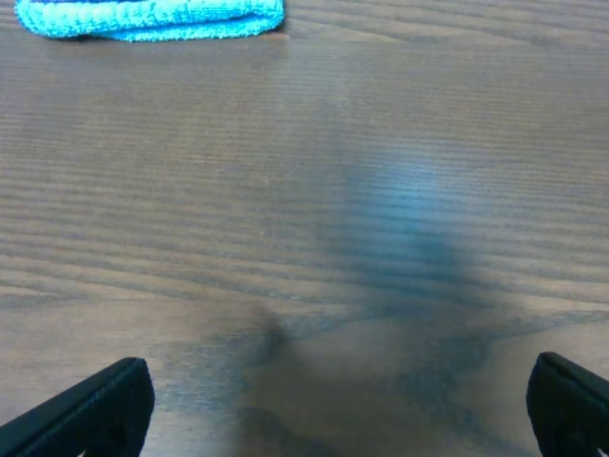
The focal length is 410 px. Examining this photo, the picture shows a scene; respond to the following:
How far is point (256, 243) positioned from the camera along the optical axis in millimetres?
200

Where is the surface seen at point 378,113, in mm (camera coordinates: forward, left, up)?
(236, -43, 66)

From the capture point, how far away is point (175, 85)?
0.836 feet

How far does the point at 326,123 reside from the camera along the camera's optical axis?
0.768 feet

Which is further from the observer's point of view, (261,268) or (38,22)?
(38,22)

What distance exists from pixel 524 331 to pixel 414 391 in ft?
0.184

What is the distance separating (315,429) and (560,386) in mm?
109

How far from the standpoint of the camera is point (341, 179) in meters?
0.215

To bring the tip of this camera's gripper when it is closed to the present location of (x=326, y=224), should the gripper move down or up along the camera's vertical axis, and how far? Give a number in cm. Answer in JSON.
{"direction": "up", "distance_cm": 3.6}

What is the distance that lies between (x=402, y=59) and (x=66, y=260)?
22.1 cm

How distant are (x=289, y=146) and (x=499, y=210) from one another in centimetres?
11.5

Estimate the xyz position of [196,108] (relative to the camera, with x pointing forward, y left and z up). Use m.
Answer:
(0.245, 0.063, 0.070)

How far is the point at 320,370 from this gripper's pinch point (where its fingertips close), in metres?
0.080

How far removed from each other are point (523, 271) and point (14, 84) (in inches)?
12.12

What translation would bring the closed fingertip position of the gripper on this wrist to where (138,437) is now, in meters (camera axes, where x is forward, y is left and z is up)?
(0.002, 0.044, -0.014)

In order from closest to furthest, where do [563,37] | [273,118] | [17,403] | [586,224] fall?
1. [17,403]
2. [586,224]
3. [273,118]
4. [563,37]

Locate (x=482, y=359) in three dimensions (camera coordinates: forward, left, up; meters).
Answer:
(0.168, -0.075, -0.055)

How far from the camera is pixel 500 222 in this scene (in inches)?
7.81

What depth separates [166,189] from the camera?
0.218 metres

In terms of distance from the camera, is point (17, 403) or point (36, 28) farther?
point (36, 28)

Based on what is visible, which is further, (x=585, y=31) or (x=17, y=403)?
(x=585, y=31)

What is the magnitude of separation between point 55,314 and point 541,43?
31.7cm

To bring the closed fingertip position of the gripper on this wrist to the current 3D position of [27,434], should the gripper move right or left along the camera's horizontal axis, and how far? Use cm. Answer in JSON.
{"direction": "left", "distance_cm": 4.9}

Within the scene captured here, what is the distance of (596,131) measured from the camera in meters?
0.222

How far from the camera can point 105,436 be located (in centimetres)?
8.6

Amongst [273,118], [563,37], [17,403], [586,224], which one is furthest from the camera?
[563,37]

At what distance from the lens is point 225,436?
16.1cm
